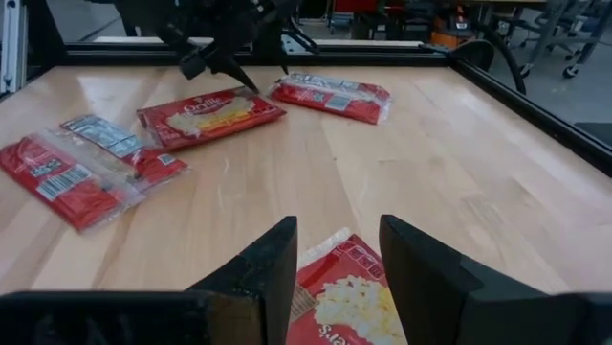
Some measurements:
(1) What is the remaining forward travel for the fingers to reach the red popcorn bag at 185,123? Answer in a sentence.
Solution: Looking down the gripper's axis, the fingertips are behind the red popcorn bag at 185,123 by 25.1 cm.
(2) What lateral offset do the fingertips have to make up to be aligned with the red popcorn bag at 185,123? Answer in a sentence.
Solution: The left/right displacement of the red popcorn bag at 185,123 relative to the tool tip is 14.8 cm to the left.
